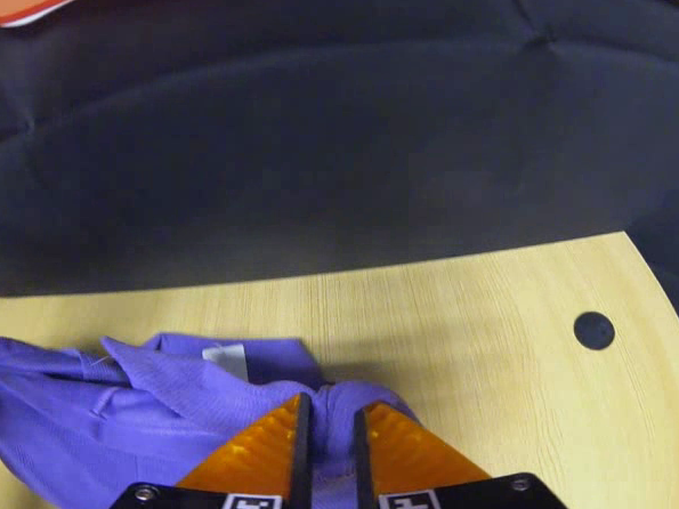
The point at (x=510, y=158) or the point at (x=627, y=340), farther from camera?
The point at (x=627, y=340).
The point at (x=580, y=297) or the point at (x=570, y=172), farther from camera?
The point at (x=580, y=297).
The point at (x=473, y=379) or the point at (x=292, y=95), farther from camera?
The point at (x=473, y=379).
what's the real distance the point at (x=627, y=340) to the point at (x=510, y=158)
294 millimeters.
